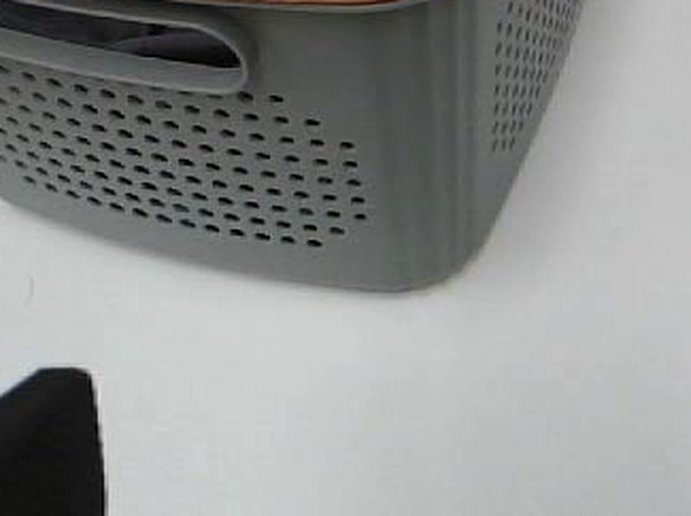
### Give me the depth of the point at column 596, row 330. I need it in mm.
Around 405 mm.

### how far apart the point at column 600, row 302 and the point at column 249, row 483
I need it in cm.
Around 15.0 cm.

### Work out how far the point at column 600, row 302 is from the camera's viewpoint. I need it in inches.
Around 16.2 in.

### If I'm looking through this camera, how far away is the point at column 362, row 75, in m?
Around 0.310 m.

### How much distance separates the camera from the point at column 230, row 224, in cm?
Around 40.0 cm.

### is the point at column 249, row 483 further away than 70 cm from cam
No.

